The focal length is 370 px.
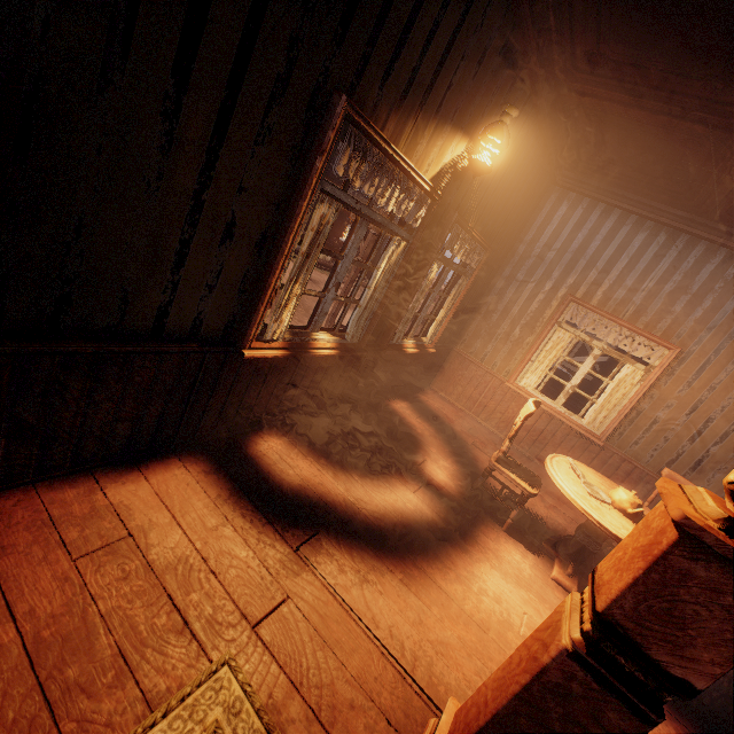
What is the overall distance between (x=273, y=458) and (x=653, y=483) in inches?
208

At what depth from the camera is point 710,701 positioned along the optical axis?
292cm

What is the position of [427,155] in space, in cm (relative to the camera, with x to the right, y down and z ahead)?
(48, -169, 293)

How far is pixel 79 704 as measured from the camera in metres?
1.33

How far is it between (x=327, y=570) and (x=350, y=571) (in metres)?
0.16

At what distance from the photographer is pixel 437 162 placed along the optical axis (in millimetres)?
3092

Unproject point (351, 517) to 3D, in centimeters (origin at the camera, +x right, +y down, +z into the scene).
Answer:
(-12, 116, 282)

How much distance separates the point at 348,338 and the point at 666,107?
11.2ft

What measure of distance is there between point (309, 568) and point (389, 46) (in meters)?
3.12

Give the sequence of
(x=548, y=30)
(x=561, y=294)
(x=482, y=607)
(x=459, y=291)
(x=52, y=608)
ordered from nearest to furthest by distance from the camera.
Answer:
(x=52, y=608)
(x=482, y=607)
(x=548, y=30)
(x=459, y=291)
(x=561, y=294)

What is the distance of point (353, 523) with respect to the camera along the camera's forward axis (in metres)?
2.78

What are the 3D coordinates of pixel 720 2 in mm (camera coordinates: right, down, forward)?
(2075, -2136, 2152)

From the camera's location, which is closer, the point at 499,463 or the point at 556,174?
the point at 499,463

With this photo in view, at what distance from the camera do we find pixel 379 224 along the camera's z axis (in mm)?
2955

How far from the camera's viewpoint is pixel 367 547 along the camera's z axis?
263 centimetres

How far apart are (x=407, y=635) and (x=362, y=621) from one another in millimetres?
292

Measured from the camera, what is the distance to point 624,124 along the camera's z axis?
3689 millimetres

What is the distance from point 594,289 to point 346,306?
4.12 m

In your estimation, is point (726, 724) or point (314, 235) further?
point (726, 724)

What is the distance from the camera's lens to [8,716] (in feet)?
4.05

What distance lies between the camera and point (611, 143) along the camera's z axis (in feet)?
13.6

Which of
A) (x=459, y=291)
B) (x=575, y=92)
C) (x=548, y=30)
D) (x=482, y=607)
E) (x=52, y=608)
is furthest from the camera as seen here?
(x=459, y=291)

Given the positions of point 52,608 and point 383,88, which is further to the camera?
point 383,88
